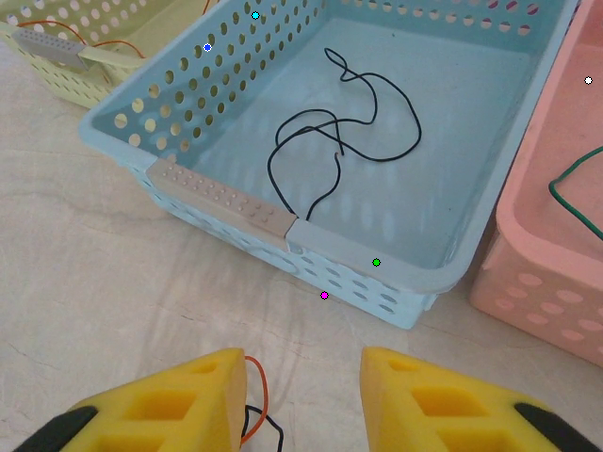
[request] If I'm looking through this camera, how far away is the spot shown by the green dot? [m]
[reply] 0.135
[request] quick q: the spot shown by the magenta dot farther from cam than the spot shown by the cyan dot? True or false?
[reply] False
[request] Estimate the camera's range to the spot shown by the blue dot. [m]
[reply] 0.255
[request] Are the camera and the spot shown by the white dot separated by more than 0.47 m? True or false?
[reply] False
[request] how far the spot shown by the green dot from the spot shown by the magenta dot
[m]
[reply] 0.089
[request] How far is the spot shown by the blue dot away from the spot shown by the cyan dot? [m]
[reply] 0.058
